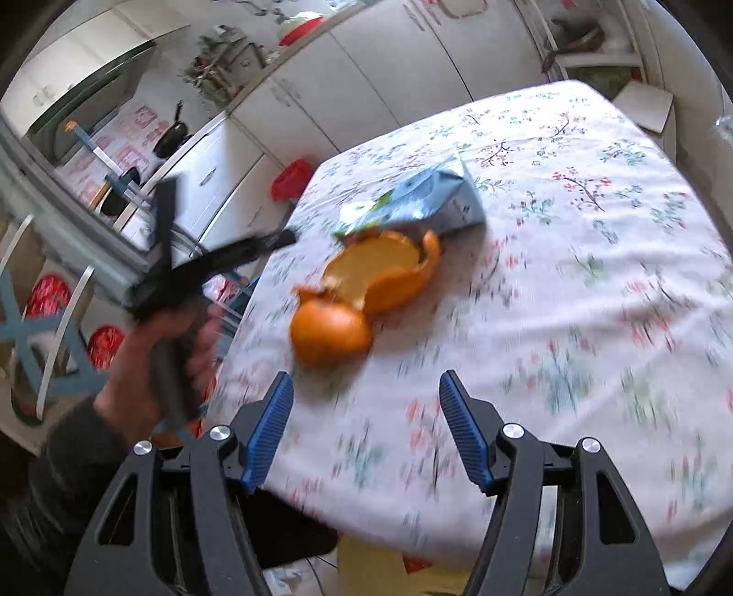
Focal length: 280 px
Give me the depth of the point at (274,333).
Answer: Somewhere near 287 mm.
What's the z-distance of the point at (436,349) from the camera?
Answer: The point at (436,349) sits about 174 mm away.
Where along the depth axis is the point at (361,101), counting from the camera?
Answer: Around 1047 mm.
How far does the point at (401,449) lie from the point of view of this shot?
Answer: Its depth is about 149 mm.
